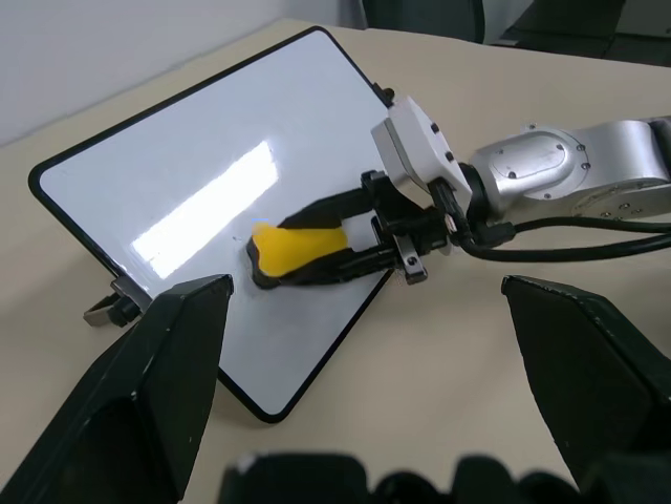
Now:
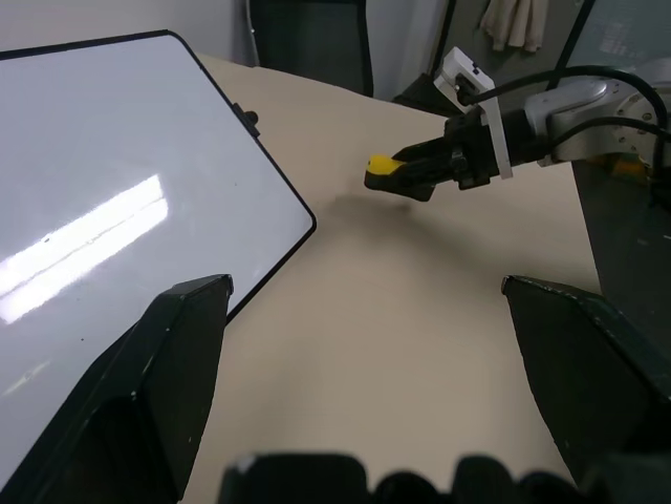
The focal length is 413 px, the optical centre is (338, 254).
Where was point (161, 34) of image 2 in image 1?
[310, 31]
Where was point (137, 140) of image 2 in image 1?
[306, 130]
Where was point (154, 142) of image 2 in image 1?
[318, 130]
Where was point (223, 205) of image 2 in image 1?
hidden
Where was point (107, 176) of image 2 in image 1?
[291, 164]
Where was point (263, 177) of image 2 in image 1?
hidden
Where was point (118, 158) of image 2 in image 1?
[296, 148]
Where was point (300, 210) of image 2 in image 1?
hidden
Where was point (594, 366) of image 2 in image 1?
on the gripper
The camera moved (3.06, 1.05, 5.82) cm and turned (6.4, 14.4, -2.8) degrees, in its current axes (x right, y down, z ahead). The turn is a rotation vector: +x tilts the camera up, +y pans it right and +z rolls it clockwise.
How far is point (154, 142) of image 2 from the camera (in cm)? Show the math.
In image 1: (318, 130)
Lens distortion: small
Without the rotation = (318, 130) rotated by (-6.4, -14.4, 2.8) degrees = (218, 171)
Shift in x = 218 - 154 = 64 px
Pixels from centre = 218 - 338 = -120 px
Depth = (focal length * move right - pixels from centre * move ahead) / shift = (413 * 3.06 - (-120) * 5.82) / 64 = (1263.78 - (-698.4)) / 64 = 1962.18 / 64 = 30.7 cm
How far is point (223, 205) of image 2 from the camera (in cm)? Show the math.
In image 1: hidden, so can't triangulate
Depth: about 32.1 cm
